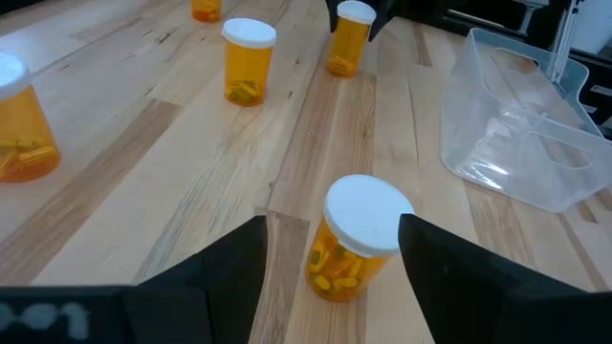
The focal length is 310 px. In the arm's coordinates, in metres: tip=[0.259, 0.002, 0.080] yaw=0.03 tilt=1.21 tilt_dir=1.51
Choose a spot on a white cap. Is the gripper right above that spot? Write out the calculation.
White cap: at (366, 204)
Going straight down, the gripper lands at: (287, 333)
Error right in the image ≈ 0.024 m
Error up in the image ≈ 0.037 m
Image right, in the arm's axes = (cos(yaw), sin(yaw)) = (cos(0.03), sin(0.03)) = (1.000, 0.030)
Image up, in the arm's axes = (-sin(yaw), cos(yaw)) = (-0.030, 1.000)
Move = error right × image right + error up × image up = 0.024 × (1.000, 0.030) + 0.037 × (-0.030, 1.000) = (0.023, 0.038) m
New position = tip + move = (0.259, 0.002) + (0.023, 0.038) = (0.282, 0.040) m
Length of the move = √(0.023² + 0.038²) = 0.044 m
Lined up (within 0.02 m)? 0.044 ≥ 0.02, so no
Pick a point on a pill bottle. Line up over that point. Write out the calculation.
Pill bottle: at (356, 244)
Going straight down, the gripper lands at: (287, 333)
Error right in the image ≈ 0.018 m
Error up in the image ≈ 0.015 m
Image right, in the arm's axes = (cos(yaw), sin(yaw)) = (cos(0.03), sin(0.03)) = (1.000, 0.030)
Image up, in the arm's axes = (-sin(yaw), cos(yaw)) = (-0.030, 1.000)
Move = error right × image right + error up × image up = 0.018 × (1.000, 0.030) + 0.015 × (-0.030, 1.000) = (0.018, 0.016) m
New position = tip + move = (0.259, 0.002) + (0.018, 0.016) = (0.277, 0.018) m
Length of the move = √(0.018² + 0.016²) = 0.024 m
Lined up before the move (within 0.02 m)? 0.024 ≥ 0.02, so no
